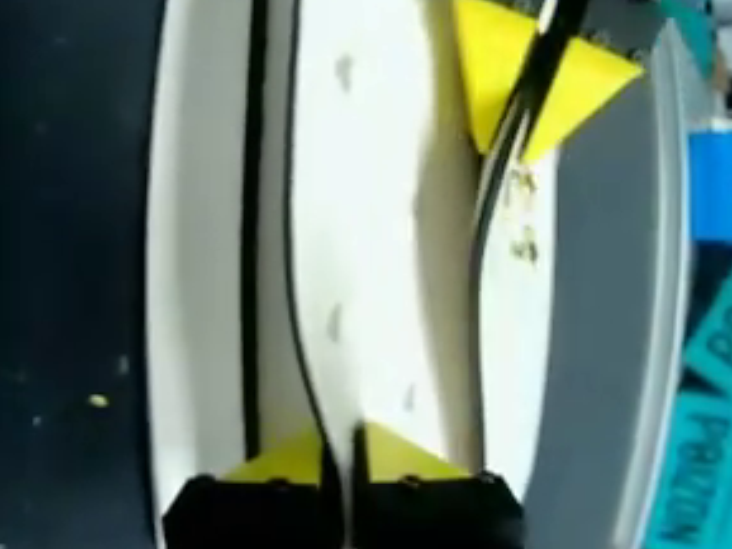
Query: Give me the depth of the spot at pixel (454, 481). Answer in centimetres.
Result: About 8.6 cm
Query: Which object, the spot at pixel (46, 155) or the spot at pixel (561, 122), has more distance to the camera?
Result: The spot at pixel (561, 122)
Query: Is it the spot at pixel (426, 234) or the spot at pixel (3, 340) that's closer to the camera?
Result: The spot at pixel (3, 340)
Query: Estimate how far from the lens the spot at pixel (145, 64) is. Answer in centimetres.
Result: About 11.1 cm
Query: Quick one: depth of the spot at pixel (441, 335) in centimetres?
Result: About 13.5 cm
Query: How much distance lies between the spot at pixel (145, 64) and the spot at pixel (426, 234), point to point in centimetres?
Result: About 7.8 cm
